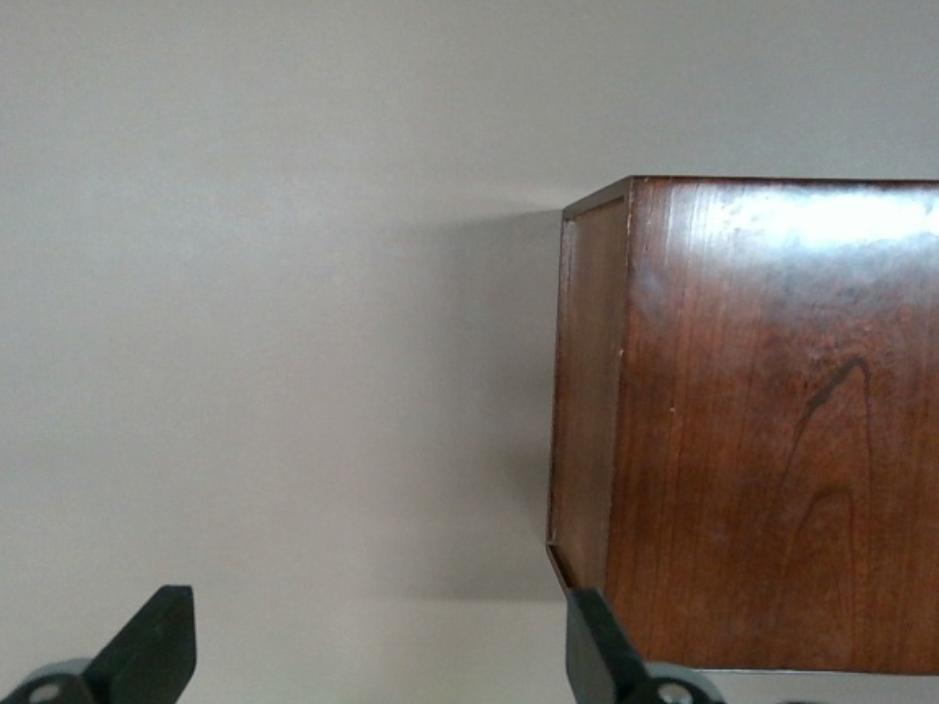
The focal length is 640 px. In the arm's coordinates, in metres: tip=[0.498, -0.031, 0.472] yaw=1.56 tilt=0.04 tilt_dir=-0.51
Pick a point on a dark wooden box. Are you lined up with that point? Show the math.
Dark wooden box: at (744, 480)
Spot straight below the gripper: (418, 385)
Gap right in the picture ≈ 0.225 m
Gap up in the picture ≈ -0.044 m
Picture right, in the arm's axes = (cos(yaw), sin(yaw)) = (cos(1.56), sin(1.56)) = (0.011, 1.000)
Picture up, in the arm's axes = (-sin(yaw), cos(yaw)) = (-1.000, 0.011)
Move = gap right × picture right + gap up × picture up = 0.225 × (0.011, 1.000) + (-0.044) × (-1.000, 0.011) = (0.046, 0.225) m
Target = tip + move = (0.498, -0.031) + (0.046, 0.225) = (0.544, 0.194) m
Length of the move = √(0.046² + 0.225²) = 0.230 m
Lined up (within 0.02 m)? 0.230 ≥ 0.02, so no
